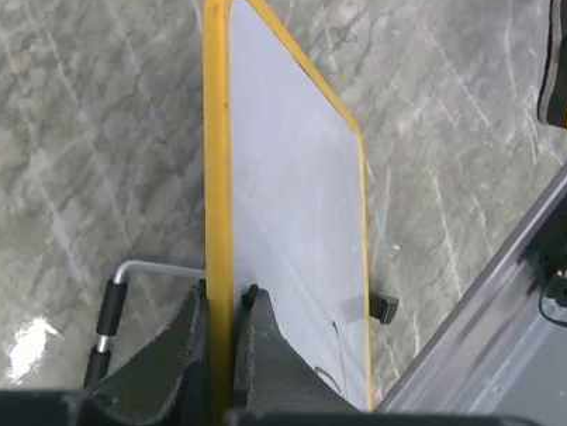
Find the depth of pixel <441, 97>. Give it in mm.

I'd say 370mm.

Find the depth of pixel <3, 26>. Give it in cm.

Roughly 23.8cm.

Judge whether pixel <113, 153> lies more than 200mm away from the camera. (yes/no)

Yes.

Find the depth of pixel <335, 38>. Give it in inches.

I'd estimate 12.8in.

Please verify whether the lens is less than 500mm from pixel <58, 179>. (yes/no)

Yes.

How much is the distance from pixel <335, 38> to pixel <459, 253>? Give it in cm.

About 17.5cm, straight-line.

